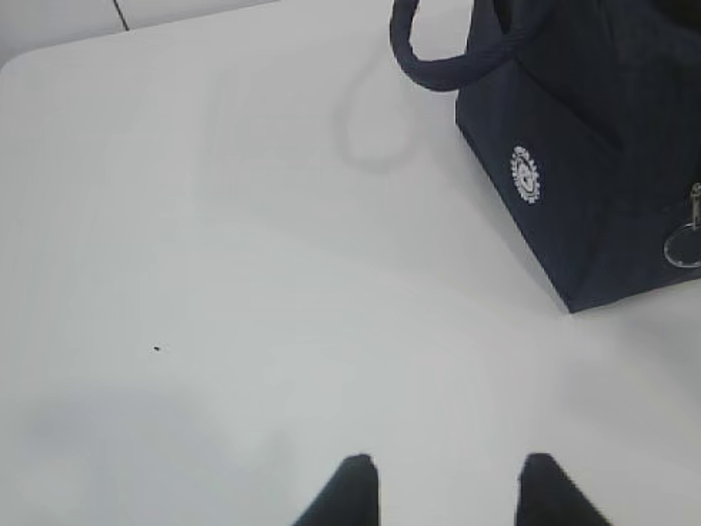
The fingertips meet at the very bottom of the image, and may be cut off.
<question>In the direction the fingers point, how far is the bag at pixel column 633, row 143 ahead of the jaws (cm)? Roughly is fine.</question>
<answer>Approximately 25 centimetres.</answer>
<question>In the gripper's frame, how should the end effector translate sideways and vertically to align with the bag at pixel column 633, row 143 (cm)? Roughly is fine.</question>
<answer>Right: 9 centimetres, then up: 3 centimetres.</answer>
